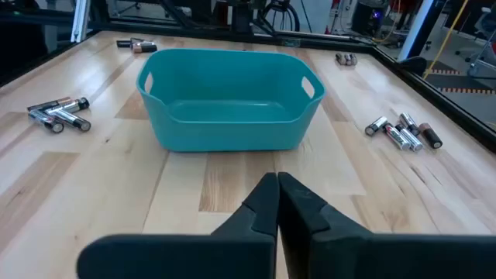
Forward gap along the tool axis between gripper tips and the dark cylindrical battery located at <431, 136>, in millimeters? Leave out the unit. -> 243
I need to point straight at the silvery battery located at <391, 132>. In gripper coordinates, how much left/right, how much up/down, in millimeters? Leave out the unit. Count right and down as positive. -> (+193, +58)
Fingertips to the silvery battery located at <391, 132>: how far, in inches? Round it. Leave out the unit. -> 13
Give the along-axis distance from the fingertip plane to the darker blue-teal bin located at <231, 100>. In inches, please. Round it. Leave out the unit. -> 12
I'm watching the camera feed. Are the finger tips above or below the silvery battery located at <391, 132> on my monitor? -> below
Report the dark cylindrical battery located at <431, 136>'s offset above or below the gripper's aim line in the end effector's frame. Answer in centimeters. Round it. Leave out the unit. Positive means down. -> +6
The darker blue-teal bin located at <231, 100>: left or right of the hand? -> left
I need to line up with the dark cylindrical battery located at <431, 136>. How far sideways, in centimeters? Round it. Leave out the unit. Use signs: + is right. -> +25
